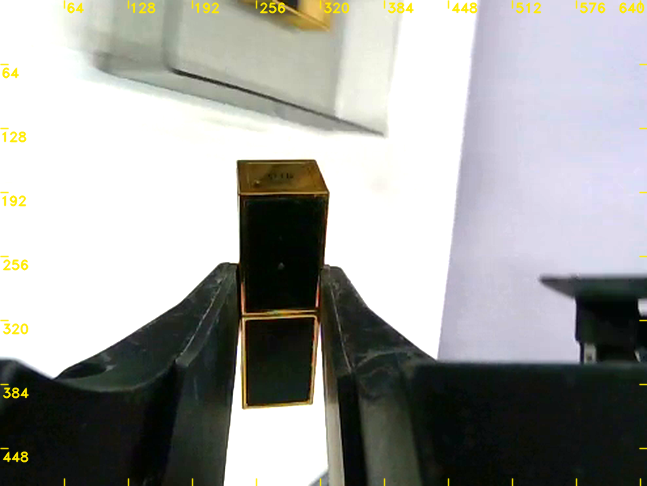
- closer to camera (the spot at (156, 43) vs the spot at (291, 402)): The spot at (291, 402)
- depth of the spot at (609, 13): 722mm
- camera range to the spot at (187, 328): 95mm
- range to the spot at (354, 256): 517mm
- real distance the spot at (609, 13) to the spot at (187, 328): 832mm
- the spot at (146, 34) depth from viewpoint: 264mm
